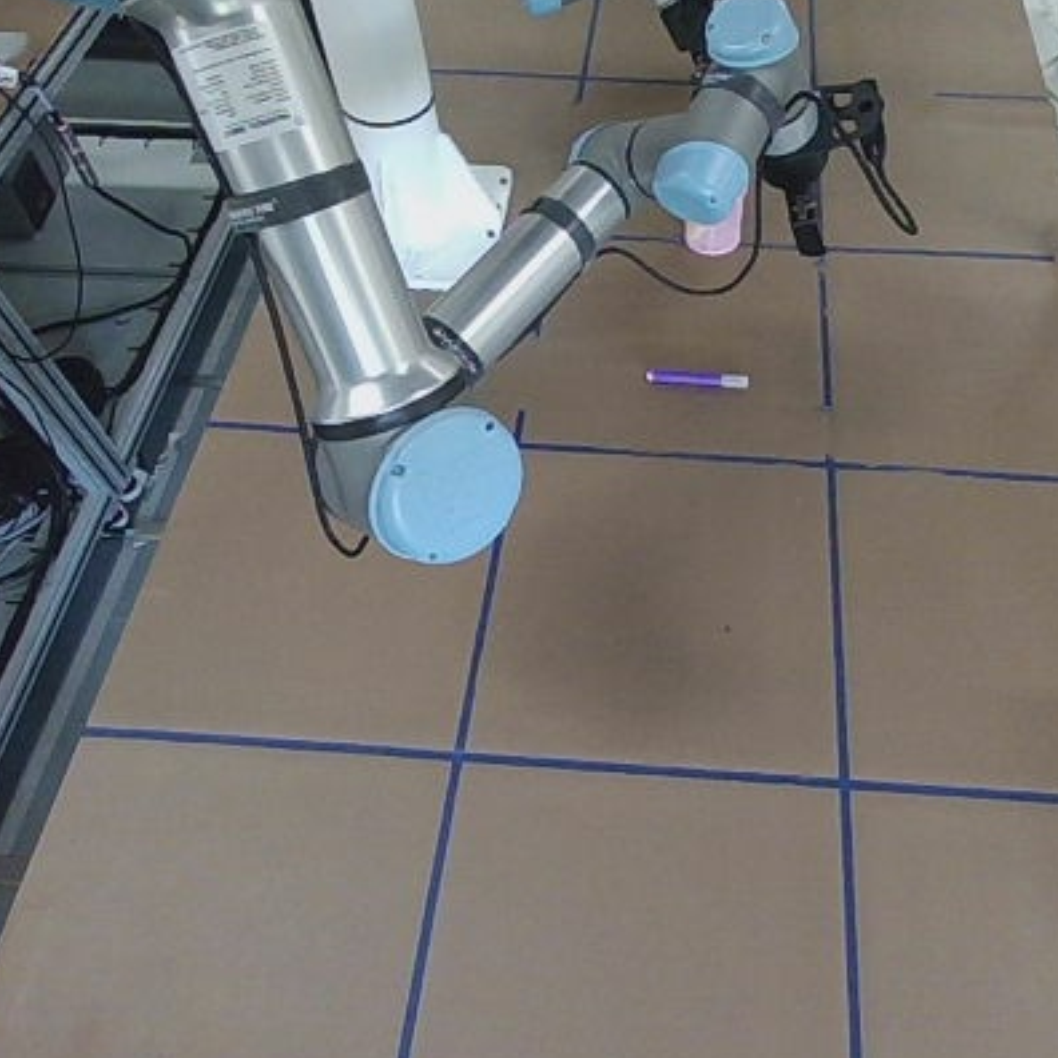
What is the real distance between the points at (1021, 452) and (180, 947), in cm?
107.9
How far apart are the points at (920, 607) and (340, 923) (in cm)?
68.7
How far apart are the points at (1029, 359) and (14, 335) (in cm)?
169.8
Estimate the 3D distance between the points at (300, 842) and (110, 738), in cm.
24.4
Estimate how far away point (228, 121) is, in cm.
60.7
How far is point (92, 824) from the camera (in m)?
0.983
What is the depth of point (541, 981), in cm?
90.4
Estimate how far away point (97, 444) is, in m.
2.038
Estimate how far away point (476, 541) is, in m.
0.725
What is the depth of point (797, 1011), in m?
0.890
